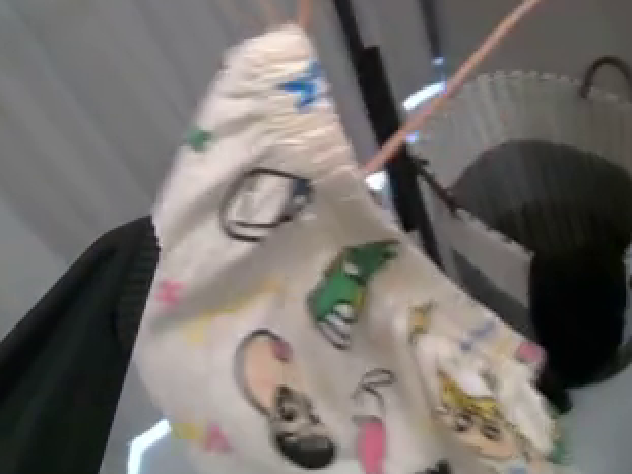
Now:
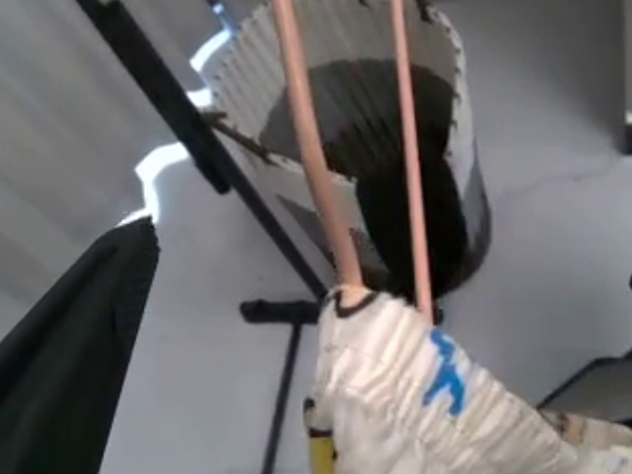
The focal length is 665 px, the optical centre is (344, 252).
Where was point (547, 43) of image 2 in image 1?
out of view
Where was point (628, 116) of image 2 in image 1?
out of view
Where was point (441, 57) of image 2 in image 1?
out of view
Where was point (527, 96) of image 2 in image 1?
out of view
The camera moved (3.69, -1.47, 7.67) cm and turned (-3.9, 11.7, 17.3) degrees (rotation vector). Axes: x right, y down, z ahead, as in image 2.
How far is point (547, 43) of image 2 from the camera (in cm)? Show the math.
In image 1: out of view, so can't triangulate
Depth by eye ≈ 145.5 cm
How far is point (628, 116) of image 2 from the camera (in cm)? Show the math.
In image 1: out of view, so can't triangulate
Depth by eye ≈ 119.9 cm
